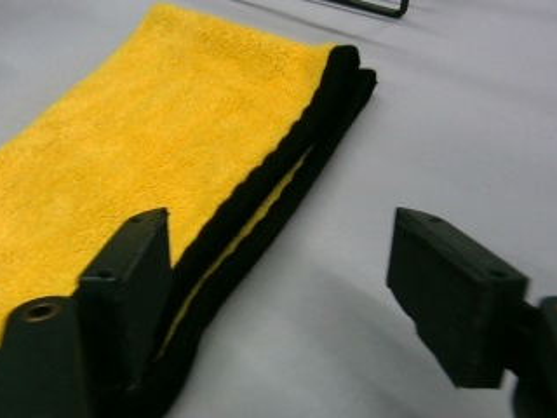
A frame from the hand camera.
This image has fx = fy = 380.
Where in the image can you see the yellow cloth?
[141, 147]
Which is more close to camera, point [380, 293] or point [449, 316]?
Point [449, 316]
